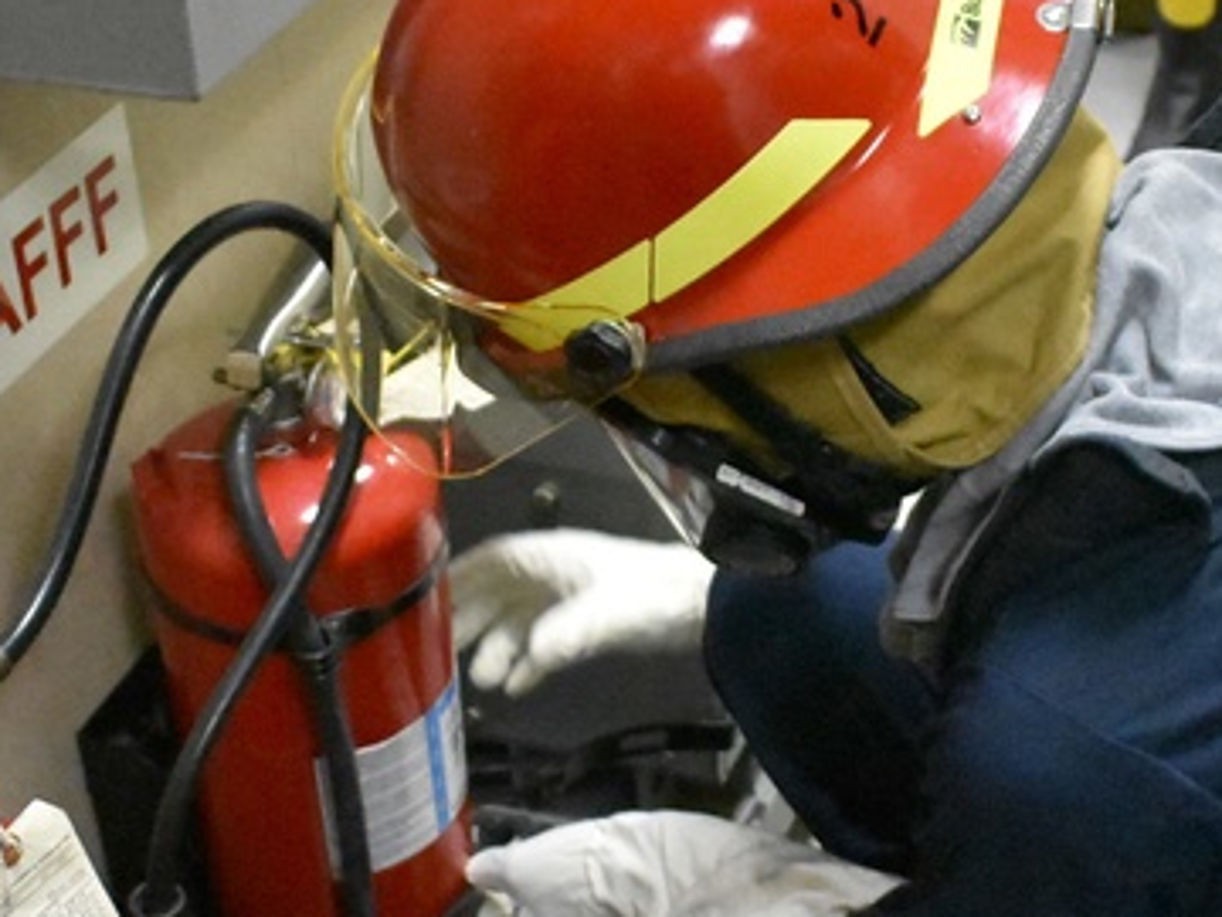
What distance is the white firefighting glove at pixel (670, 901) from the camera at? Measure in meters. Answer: 1.630 m
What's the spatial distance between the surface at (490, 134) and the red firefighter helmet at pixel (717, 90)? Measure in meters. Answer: 0.091 m
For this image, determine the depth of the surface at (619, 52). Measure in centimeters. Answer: 121.4 cm
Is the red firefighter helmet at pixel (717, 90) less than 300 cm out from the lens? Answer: Yes
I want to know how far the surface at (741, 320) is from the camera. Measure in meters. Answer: 1.236 m
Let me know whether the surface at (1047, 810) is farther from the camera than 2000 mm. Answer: No
